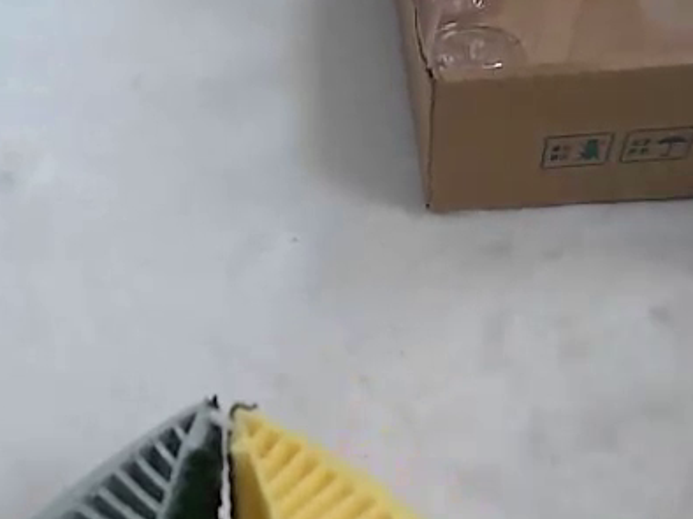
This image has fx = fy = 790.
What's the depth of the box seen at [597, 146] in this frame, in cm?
23.8
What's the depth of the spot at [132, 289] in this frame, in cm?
24.5
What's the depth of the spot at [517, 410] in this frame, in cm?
21.4
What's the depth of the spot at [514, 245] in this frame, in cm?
24.9
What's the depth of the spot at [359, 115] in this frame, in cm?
29.1
